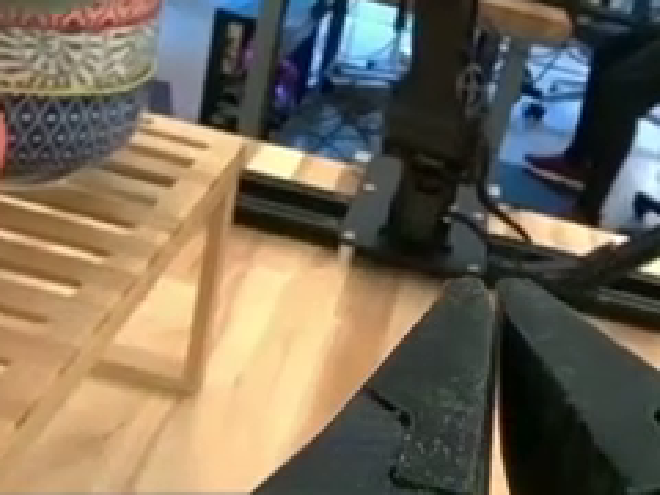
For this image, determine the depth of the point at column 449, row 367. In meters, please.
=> 0.080 m
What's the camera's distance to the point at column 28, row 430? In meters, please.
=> 0.303 m
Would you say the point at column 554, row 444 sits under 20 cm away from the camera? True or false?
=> True
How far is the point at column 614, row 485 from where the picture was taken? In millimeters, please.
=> 63 mm
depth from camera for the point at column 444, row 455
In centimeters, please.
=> 6.5 cm
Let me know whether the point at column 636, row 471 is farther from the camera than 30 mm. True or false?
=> True
